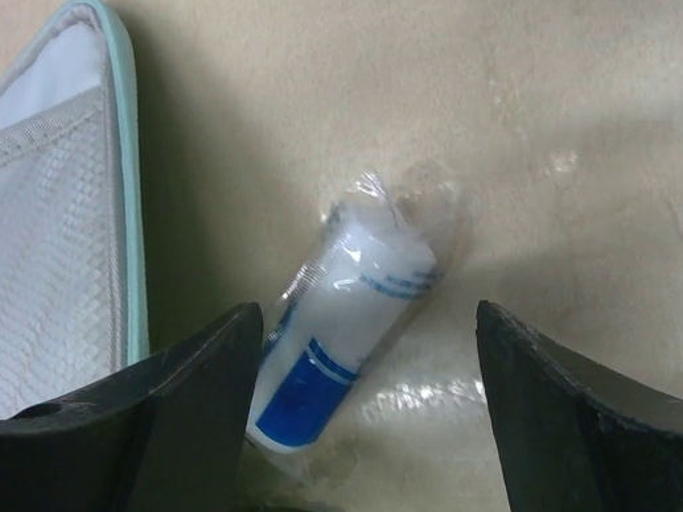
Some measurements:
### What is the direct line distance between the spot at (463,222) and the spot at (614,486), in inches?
Approximately 4 in.

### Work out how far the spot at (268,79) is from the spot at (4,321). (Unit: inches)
Approximately 5 in.

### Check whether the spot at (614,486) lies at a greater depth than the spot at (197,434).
No.

